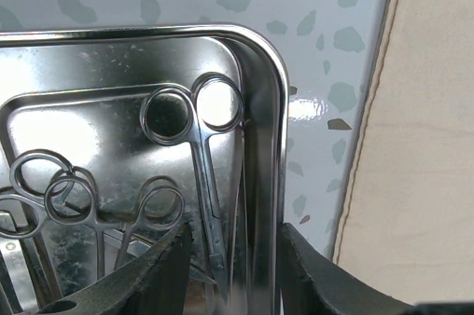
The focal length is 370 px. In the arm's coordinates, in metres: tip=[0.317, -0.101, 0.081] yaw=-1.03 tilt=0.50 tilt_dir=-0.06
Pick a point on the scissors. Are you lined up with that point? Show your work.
Scissors: at (196, 131)
Spot straight below the gripper: (204, 163)
Offset right in the picture: about -0.003 m
Offset up in the picture: about 0.020 m
Picture right, in the arm's axes = (cos(yaw), sin(yaw)) = (cos(-1.03), sin(-1.03)) = (0.515, -0.857)
Picture up, in the arm's axes = (-sin(yaw), cos(yaw)) = (0.857, 0.515)
Move = offset right * picture right + offset up * picture up = -0.003 * (0.515, -0.857) + 0.020 * (0.857, 0.515) = (0.016, 0.013) m
New position = tip + move = (0.317, -0.101) + (0.016, 0.013) = (0.333, -0.088) m
Length of the move = sqrt(0.016^2 + 0.013^2) = 0.021 m
Lined up (within 0.02 m)? 0.021 >= 0.02, so no
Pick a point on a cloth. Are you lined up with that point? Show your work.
Cloth: at (445, 217)
Spot straight below the gripper: (204, 163)
Offset right in the picture: about 0.194 m
Offset up in the picture: about -0.075 m
Picture right, in the arm's axes = (cos(yaw), sin(yaw)) = (cos(-1.03), sin(-1.03)) = (0.515, -0.857)
Picture up, in the arm's axes = (-sin(yaw), cos(yaw)) = (0.857, 0.515)
Move = offset right * picture right + offset up * picture up = 0.194 * (0.515, -0.857) + (-0.075) * (0.857, 0.515) = (0.036, -0.205) m
New position = tip + move = (0.317, -0.101) + (0.036, -0.205) = (0.353, -0.306) m
Length of the move = sqrt(0.036^2 + (-0.205)^2) = 0.208 m
Lined up (within 0.02 m)? 0.208 >= 0.02, so no
